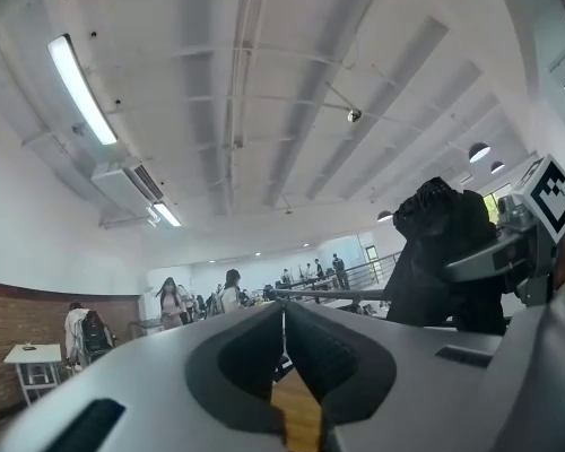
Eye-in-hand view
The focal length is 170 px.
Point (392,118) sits 258.0cm from the camera.
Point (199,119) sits 179.1cm from the camera.
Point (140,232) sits 364.1cm from the camera.
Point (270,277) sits 527.4cm from the camera.
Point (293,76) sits 163.3cm from the camera.
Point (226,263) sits 481.4cm from the camera.
